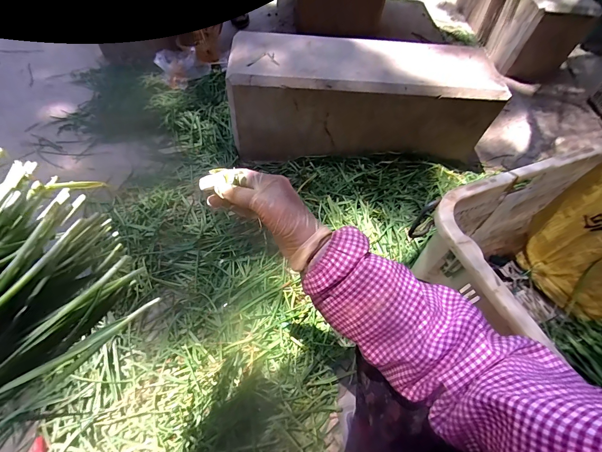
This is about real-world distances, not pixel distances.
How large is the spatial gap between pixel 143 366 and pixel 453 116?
39.58 inches

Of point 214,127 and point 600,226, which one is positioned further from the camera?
point 214,127

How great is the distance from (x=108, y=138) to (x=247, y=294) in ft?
2.53

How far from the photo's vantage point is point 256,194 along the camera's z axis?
0.31 metres

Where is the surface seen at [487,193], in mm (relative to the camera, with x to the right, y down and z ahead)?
(330, -57, 529)

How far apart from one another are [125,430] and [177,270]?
1.120 feet

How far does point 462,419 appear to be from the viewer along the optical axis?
25.9 centimetres

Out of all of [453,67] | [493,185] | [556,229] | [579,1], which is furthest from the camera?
[579,1]

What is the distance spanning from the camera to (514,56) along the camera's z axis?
1.14m

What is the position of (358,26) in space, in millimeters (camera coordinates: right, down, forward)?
(246, -855, 1284)

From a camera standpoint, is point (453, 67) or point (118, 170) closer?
point (453, 67)

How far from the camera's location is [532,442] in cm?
20.3

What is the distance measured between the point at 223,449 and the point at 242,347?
0.18 meters

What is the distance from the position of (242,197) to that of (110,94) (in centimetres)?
113.6

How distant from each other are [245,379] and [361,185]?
24.67 inches

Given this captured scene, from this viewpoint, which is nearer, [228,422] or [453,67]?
[228,422]

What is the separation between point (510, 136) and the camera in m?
1.06

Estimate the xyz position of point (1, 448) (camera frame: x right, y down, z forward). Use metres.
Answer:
(-0.573, 0.425, 0.572)

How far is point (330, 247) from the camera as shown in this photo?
300 millimetres

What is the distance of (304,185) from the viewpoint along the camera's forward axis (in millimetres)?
928

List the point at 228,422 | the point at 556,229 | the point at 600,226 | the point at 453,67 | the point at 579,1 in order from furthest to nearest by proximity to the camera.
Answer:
1. the point at 579,1
2. the point at 453,67
3. the point at 556,229
4. the point at 600,226
5. the point at 228,422

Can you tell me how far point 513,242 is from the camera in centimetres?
80.8

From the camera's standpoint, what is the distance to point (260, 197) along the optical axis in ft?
0.99
